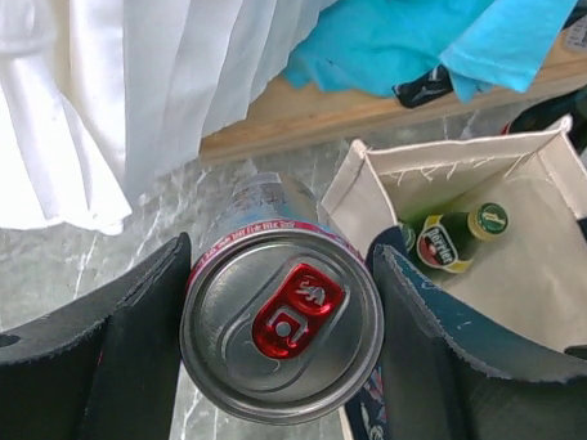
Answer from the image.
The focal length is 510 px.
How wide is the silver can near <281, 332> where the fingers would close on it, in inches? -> 2.0in
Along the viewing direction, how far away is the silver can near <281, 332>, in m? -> 0.124m
